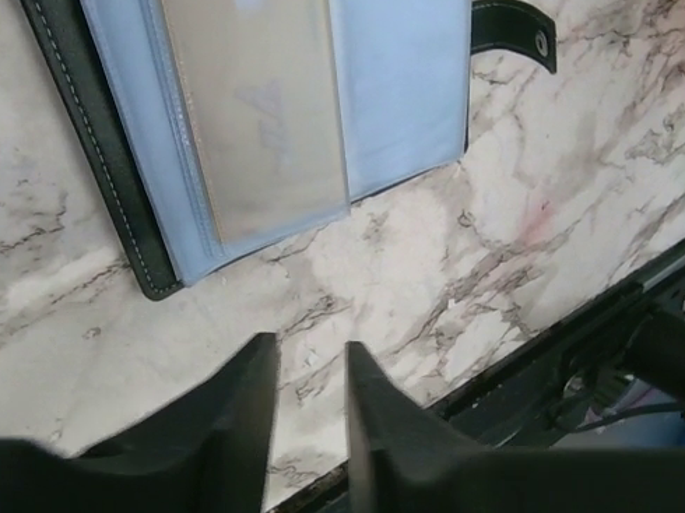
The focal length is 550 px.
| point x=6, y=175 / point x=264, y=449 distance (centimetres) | 11 |
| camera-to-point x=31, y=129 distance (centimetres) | 15 |
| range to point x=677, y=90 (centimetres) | 37 |
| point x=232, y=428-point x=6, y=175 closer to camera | point x=232, y=428 |
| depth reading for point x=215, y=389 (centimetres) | 10 |
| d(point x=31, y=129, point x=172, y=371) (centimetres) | 10 |
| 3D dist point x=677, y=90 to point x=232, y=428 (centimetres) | 39 |
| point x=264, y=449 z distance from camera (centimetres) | 13 |
